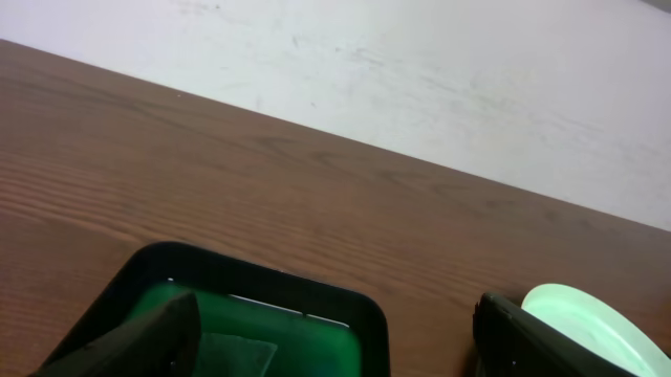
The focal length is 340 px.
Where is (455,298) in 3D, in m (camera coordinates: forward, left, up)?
(0.362, -0.125, -0.117)

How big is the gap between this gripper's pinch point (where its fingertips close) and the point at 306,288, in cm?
18.4

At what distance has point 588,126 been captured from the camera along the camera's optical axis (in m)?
0.614

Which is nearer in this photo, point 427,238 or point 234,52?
point 427,238

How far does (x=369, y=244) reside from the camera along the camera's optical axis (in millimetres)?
390

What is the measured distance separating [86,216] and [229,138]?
220mm

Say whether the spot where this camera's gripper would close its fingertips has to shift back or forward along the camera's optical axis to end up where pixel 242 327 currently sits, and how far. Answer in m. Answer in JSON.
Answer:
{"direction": "forward", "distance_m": 0.160}

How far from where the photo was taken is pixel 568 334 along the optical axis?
0.336 metres

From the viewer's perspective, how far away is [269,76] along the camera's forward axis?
552 mm

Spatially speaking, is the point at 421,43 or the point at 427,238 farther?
the point at 421,43

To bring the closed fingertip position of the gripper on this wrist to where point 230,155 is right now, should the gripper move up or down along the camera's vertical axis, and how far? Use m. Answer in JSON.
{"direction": "up", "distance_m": 0.078}

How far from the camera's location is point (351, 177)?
503 millimetres

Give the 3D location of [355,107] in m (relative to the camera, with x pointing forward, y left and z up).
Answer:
(0.582, -0.030, 0.140)

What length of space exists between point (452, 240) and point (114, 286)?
37.7 centimetres

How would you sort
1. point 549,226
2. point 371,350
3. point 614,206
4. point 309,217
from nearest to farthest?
1. point 371,350
2. point 309,217
3. point 549,226
4. point 614,206

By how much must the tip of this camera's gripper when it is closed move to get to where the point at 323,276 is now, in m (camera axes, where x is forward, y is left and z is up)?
(0.232, 0.013, -0.051)

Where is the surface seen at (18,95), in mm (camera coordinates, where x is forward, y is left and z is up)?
(406, 385, 113)

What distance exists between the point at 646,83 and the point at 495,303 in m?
0.723

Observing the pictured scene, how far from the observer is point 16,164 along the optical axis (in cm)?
31.7

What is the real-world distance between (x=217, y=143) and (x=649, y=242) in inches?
32.52

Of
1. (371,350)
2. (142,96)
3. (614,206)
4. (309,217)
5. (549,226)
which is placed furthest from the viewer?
(614,206)

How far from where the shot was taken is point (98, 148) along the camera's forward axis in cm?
37.5

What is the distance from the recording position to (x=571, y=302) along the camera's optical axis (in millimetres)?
359

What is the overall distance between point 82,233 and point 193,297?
25.4 centimetres

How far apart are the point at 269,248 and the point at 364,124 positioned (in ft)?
1.103

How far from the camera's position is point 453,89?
57.0 cm

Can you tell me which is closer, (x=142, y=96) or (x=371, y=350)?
(x=371, y=350)
